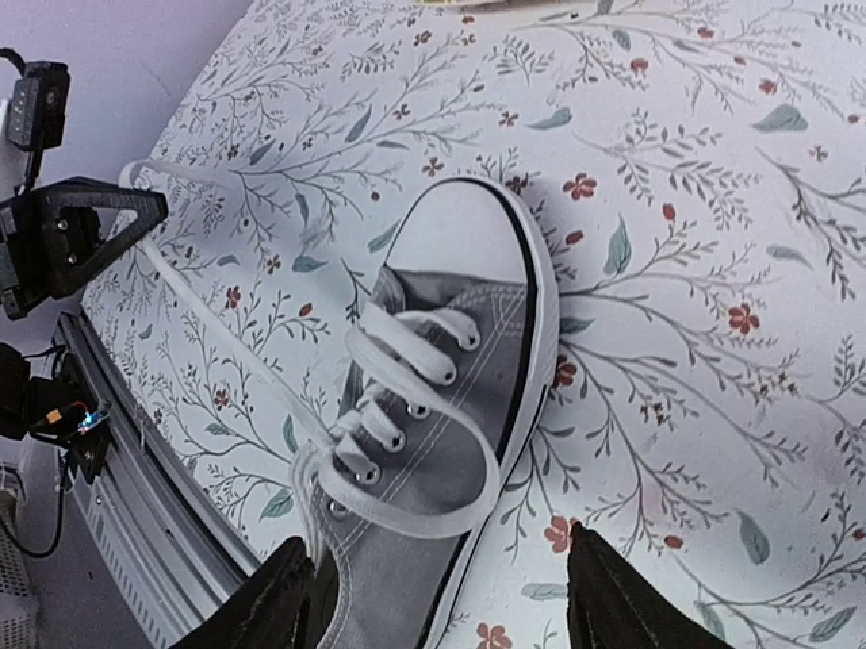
The left-right offset of the grey sneaker at pixel x=452, y=344 with respect to the end effector is 0.6 cm to the right.
The approach-axis offset between the TCP and the grey sneaker at pixel x=452, y=344 is 9.6 cm.
